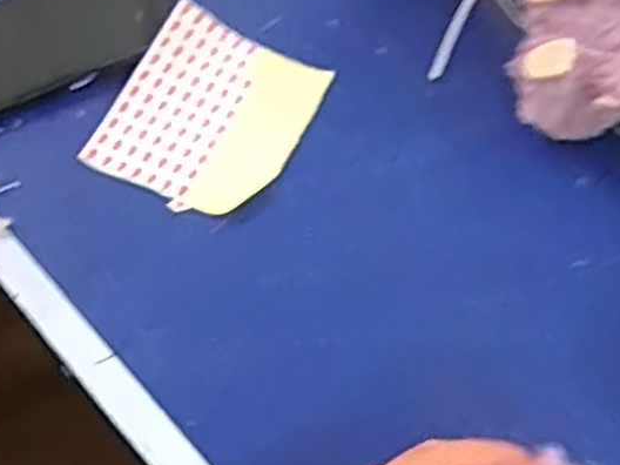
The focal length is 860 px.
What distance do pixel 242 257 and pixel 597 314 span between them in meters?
0.169

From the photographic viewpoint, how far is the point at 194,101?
487 millimetres

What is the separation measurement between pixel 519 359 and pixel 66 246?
0.728 ft

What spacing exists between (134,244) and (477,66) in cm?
22.6

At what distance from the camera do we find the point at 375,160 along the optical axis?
0.474m

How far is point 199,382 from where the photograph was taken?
39.1cm

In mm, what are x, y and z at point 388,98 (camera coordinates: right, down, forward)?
(42, -76, 510)

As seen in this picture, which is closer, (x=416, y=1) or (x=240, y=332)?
(x=240, y=332)

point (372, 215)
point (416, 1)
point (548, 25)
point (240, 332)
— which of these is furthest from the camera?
point (416, 1)

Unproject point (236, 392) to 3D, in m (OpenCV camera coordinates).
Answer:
(-0.034, 0.073, 0.391)

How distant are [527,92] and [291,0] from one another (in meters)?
0.160

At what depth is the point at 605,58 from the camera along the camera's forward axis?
0.463 meters

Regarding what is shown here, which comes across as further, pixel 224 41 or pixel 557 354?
pixel 224 41

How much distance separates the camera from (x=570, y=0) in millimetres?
491

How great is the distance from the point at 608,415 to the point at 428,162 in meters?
0.152

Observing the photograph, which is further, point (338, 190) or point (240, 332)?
point (338, 190)

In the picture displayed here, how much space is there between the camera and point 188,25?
0.502 meters

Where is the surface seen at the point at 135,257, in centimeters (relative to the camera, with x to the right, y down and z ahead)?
(-8.7, 1.3, 42.3)

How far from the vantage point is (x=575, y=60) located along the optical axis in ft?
1.517

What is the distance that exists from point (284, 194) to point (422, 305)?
0.089 metres

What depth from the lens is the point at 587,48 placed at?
0.472m

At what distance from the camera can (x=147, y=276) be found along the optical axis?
16.40 inches

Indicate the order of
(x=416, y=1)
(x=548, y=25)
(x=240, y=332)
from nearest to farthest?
(x=240, y=332)
(x=548, y=25)
(x=416, y=1)
